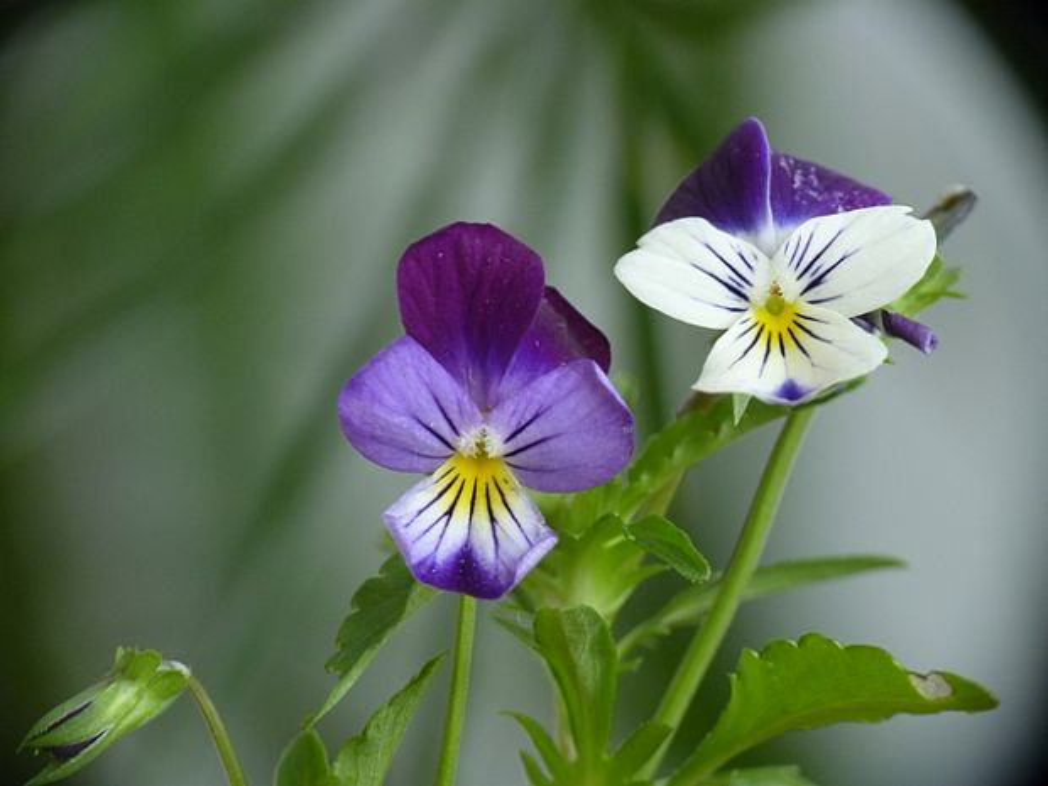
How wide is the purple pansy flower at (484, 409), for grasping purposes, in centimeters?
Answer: 1.8
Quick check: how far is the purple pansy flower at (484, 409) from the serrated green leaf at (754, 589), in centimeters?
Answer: 3.8
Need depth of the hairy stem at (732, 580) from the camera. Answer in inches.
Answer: 5.8
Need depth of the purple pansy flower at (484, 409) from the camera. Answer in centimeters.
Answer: 13.2
